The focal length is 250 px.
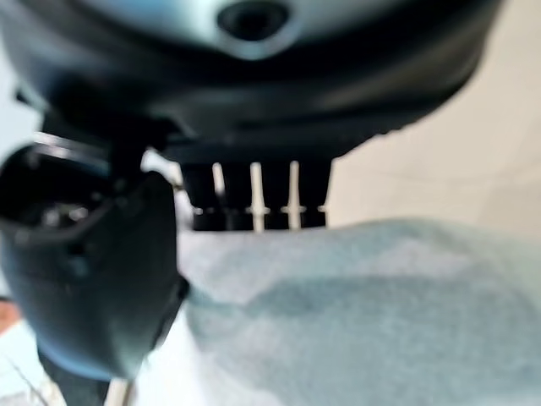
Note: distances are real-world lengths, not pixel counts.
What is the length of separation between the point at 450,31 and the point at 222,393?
0.469 feet

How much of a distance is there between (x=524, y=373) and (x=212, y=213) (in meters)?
0.145

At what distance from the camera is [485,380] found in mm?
97

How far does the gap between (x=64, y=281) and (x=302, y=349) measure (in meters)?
0.091

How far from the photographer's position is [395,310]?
11.2 centimetres

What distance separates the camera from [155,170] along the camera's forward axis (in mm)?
80

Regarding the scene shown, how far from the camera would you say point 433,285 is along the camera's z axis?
11.8 centimetres

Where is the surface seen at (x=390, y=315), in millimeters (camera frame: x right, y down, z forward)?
(52, 45, 111)

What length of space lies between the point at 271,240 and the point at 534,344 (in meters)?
0.116

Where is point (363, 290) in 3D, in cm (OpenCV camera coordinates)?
(4.2, 3.6, 11.6)

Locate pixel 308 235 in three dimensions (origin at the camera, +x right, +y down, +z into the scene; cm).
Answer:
(1.9, 1.2, 12.7)

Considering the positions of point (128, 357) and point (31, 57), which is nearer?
point (31, 57)

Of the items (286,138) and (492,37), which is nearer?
(286,138)

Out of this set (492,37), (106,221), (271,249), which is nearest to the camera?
(106,221)

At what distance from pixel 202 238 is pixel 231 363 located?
58 millimetres

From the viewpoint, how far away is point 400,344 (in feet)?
0.349

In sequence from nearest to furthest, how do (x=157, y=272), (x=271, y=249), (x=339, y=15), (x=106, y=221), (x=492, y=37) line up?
(x=339, y=15)
(x=106, y=221)
(x=157, y=272)
(x=271, y=249)
(x=492, y=37)

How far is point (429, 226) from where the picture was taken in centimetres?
13.3

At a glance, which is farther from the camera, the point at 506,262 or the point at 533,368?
the point at 506,262

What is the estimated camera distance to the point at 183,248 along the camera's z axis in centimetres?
12.3

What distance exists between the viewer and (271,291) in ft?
0.384

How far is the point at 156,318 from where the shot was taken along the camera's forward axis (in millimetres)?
96

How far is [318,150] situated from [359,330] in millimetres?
79
